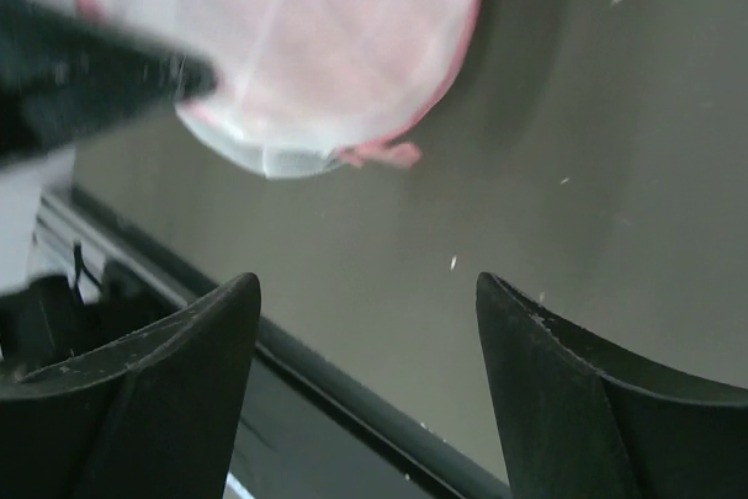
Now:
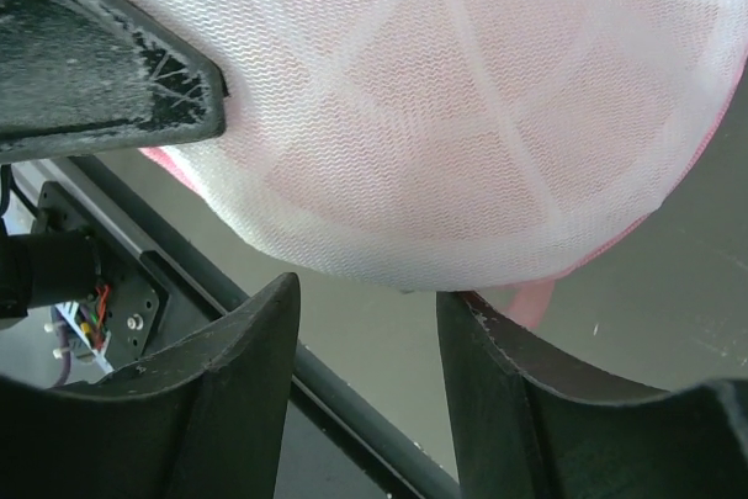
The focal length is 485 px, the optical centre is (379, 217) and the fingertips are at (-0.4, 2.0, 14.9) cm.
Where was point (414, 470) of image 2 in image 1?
[427, 452]
